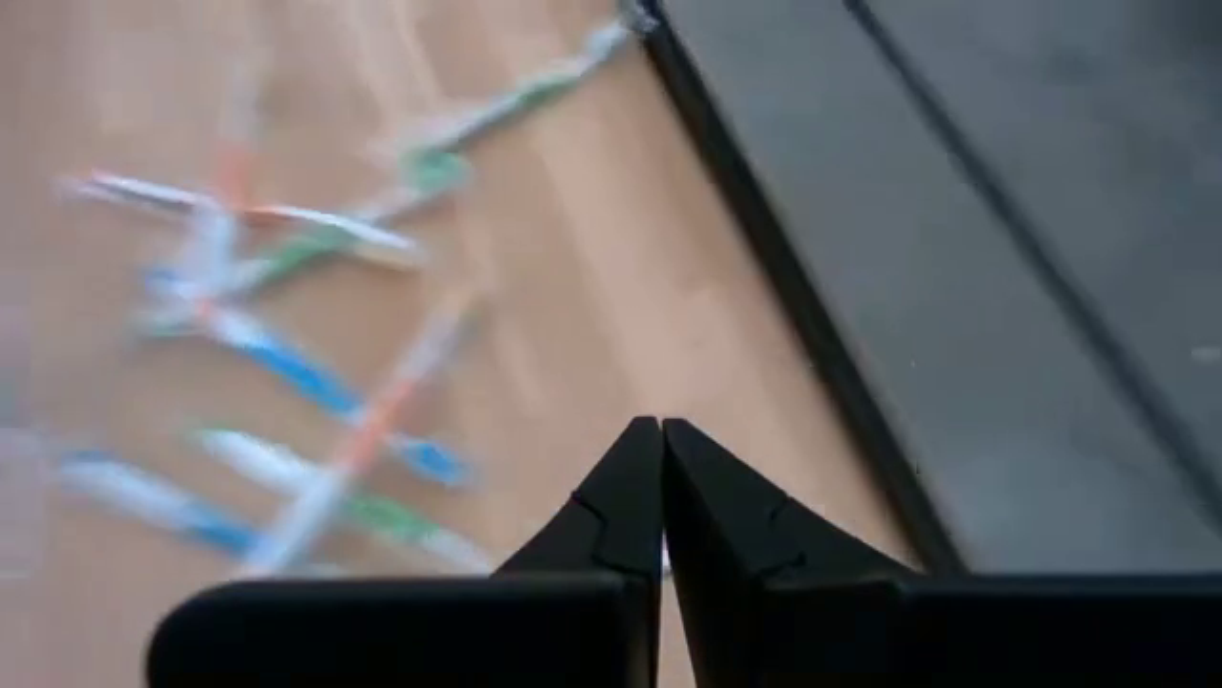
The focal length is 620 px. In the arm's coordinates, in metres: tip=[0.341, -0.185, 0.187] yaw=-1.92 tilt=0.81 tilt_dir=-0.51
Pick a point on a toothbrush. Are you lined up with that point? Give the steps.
Toothbrush: pixel (260, 459)
Going straight down, the gripper lands at: (557, 557)
Offset right in the image ≈ -0.140 m
Offset up in the image ≈ 0.039 m
Image right, in the arm's axes = (cos(yaw), sin(yaw)) = (cos(-1.92), sin(-1.92)) = (-0.342, -0.940)
Image up, in the arm's axes = (-sin(yaw), cos(yaw)) = (0.940, -0.342)
Move = offset right * image right + offset up * image up = -0.140 * (-0.342, -0.940) + 0.039 * (0.940, -0.342) = (0.085, 0.118) m
Goal = tip + move = (0.341, -0.185) + (0.085, 0.118) = (0.426, -0.067) m
Length of the move = sqrt(0.085^2 + 0.118^2) = 0.145 m
Lined up (within 0.02 m)? 0.145 >= 0.02, so no
